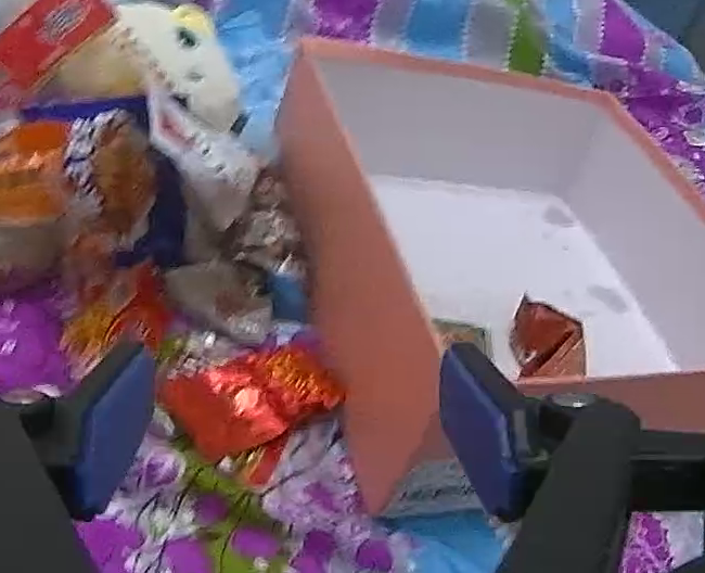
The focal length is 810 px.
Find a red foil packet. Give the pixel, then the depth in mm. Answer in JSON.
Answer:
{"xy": [253, 396], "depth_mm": 463}

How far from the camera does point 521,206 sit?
2.446ft

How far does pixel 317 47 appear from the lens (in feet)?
1.980

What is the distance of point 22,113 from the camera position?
1.580 ft

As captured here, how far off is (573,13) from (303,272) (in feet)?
2.197

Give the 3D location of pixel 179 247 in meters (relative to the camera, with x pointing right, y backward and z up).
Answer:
(-0.116, -0.538, 0.025)

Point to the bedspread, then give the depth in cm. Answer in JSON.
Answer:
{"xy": [409, 11], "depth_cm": 88.0}

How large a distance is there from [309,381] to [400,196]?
261mm

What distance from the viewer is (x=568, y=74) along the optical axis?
97.8 cm

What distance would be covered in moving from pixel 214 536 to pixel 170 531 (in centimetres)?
2.2

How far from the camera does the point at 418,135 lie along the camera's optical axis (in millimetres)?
689

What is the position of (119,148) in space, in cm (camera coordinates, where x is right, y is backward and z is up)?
(-15.2, -51.0, 8.9)

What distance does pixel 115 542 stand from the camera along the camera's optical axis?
0.375 metres

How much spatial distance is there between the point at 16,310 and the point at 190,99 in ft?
0.604

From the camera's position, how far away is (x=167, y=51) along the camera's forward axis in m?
0.525

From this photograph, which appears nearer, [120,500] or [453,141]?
[120,500]

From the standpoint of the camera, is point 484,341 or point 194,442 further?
point 484,341

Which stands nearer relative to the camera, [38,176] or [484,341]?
[38,176]

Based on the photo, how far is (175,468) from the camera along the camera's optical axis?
0.396 meters
